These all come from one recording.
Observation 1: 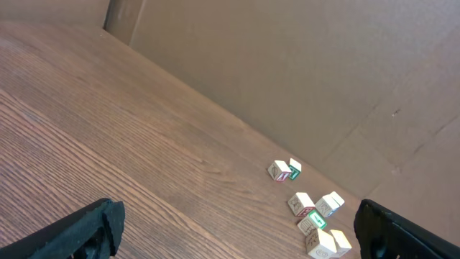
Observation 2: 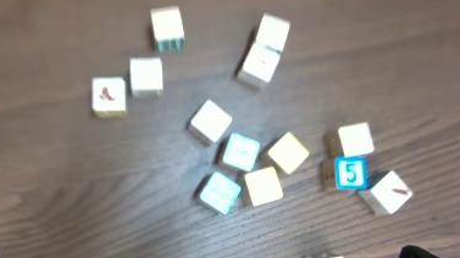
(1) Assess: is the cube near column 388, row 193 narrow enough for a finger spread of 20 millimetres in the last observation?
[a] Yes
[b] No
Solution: [b] No
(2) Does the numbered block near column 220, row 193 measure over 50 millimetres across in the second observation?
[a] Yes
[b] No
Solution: [b] No
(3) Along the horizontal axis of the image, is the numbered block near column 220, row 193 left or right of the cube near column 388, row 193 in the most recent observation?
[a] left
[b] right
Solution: [a] left
